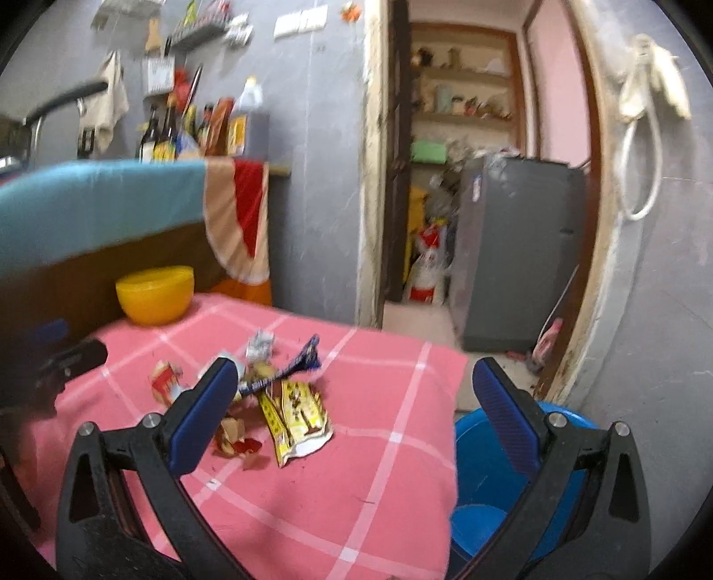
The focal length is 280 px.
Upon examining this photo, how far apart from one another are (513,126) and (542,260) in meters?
1.19

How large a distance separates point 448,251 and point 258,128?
129.5 centimetres

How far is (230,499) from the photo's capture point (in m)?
0.13

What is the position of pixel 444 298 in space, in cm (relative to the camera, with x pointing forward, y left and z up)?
(160.4, -56.5, -9.1)

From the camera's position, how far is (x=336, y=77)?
0.58 meters

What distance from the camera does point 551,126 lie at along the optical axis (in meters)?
1.06

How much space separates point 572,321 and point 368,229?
71.6 cm

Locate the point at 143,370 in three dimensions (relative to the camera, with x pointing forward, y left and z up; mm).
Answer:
(235, 241, -101)

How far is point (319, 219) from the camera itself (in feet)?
2.38

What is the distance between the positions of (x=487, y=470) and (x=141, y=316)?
578 millimetres

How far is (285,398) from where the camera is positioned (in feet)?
0.66

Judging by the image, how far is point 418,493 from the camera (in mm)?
138

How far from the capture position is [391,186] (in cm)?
81.1

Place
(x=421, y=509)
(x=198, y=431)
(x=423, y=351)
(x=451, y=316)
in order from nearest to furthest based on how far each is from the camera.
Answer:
(x=198, y=431) < (x=421, y=509) < (x=423, y=351) < (x=451, y=316)

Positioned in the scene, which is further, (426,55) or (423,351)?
(426,55)

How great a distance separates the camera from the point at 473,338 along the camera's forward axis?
1088mm

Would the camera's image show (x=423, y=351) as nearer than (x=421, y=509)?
No
